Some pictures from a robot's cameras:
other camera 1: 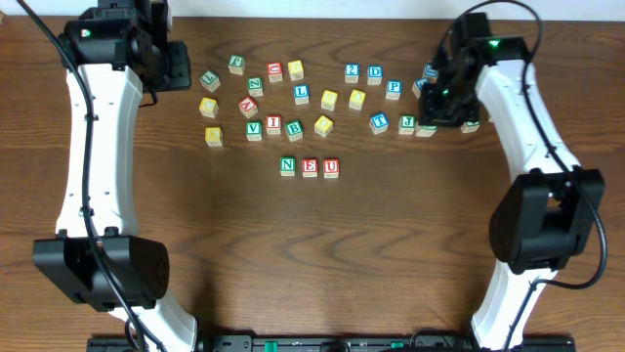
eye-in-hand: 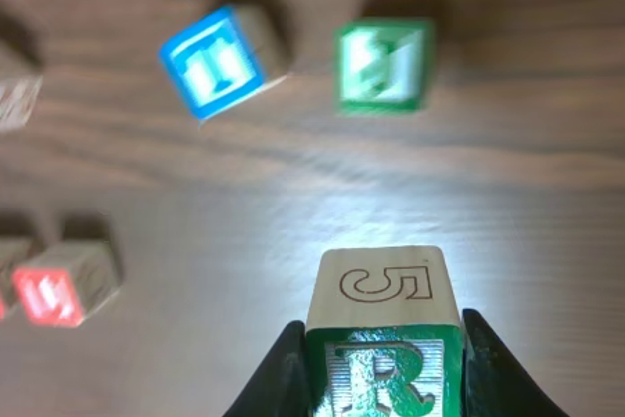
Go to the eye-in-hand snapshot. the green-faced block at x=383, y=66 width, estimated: 3.3 centimeters.
